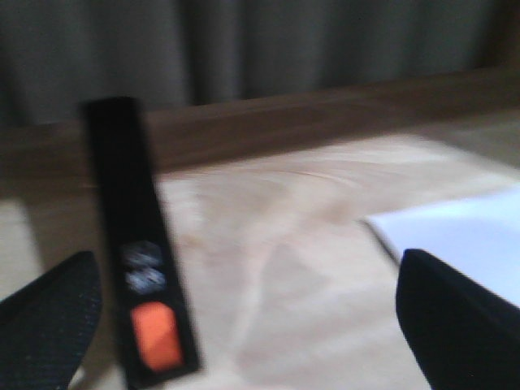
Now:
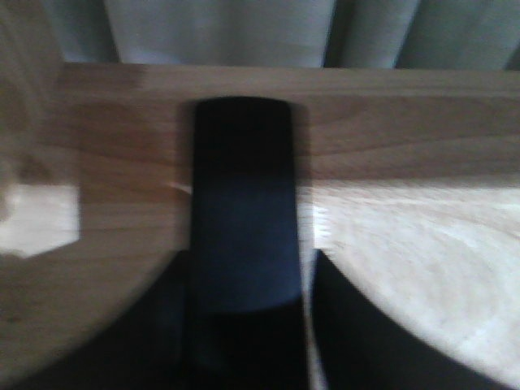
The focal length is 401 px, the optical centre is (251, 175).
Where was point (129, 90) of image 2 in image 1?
[44, 139]
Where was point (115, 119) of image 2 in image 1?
[38, 157]
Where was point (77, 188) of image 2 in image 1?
[21, 198]
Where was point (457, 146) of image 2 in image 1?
[264, 136]
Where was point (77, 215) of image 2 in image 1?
[23, 213]
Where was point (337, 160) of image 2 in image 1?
[193, 154]
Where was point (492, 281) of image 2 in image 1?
[288, 196]
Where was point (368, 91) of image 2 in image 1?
[208, 116]
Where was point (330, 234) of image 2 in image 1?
[194, 192]
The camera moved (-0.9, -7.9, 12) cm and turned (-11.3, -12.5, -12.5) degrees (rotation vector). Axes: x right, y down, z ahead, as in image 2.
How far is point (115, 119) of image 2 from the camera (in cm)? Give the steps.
In image 1: (38, 157)
Lens distortion: small
With the camera's turn undone = (38, 157) rotated by (11.3, 12.5, 12.5) degrees = (151, 46)
Shift in y = 46 − 119 = -73 px
Pixels from centre = 46 − 175 = -129 px
Depth = (focal length × move down − pixels from centre × move ahead) ÷ shift = (401 × (-7.9) − (-129) × 12) ÷ (-73) = (-3167.9 − (-1548)) ÷ (-73) = -1619.9 ÷ (-73) = 22.2 cm
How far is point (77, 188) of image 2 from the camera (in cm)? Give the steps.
In image 1: (21, 198)
Lens distortion: small
With the camera's turn undone = (21, 198) rotated by (11.3, 12.5, 12.5) degrees = (131, 83)
Shift in y = 83 − 188 = -105 px
Pixels from centre = 83 − 175 = -92 px
Depth = (focal length × move down − pixels from centre × move ahead) ÷ shift = (401 × (-7.9) − (-92) × 12) ÷ (-105) = (-3167.9 − (-1104)) ÷ (-105) = -2063.9 ÷ (-105) = 19.7 cm
